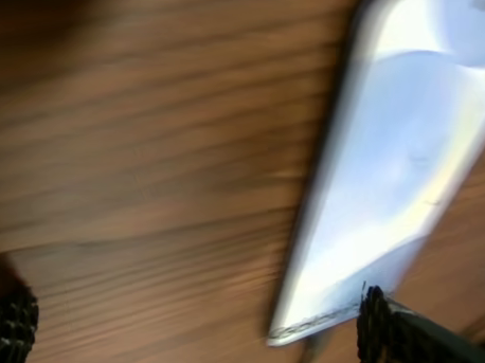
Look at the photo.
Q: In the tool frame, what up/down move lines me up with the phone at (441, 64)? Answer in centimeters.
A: 6.1 centimeters up
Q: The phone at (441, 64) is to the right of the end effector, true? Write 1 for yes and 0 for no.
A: 1
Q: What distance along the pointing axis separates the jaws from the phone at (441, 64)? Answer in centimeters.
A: About 3.5 centimeters
